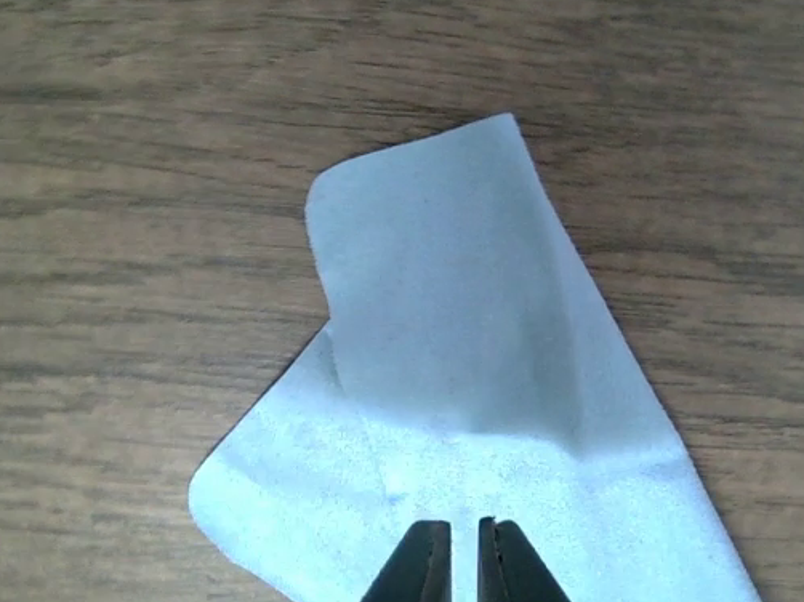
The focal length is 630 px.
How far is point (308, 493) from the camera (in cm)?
12.3
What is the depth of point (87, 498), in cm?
12.4
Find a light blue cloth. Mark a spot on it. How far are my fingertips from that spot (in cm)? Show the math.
Where the fingertips would meet: pixel (463, 556), depth ≈ 9.5 cm
Light blue cloth: pixel (473, 386), depth ≈ 11.6 cm
Forward = object depth − fingertip depth = 11.6 − 9.5 = 2.1 cm
Right of the fingertips ≈ 0.2 cm
Down from the fingertips ≈ -2.4 cm
Distance = √(forward² + right² + down²) = √(2.1² + 0.2² + (-2.4)²) = 3.2 cm
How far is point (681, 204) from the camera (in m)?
0.105
